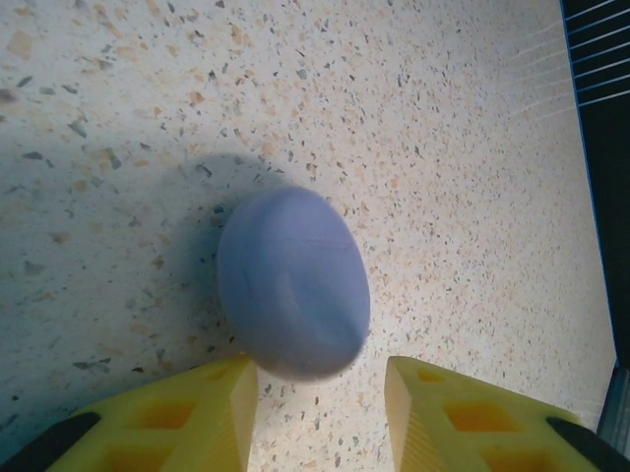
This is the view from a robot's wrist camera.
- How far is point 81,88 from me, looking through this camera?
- 8.0 cm.
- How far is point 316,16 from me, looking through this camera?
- 13.6 cm.
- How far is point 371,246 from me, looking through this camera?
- 14.5 cm.
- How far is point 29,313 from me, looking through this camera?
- 7.1 cm.
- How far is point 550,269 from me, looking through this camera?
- 30.9 cm.
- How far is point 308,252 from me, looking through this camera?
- 8.5 cm.
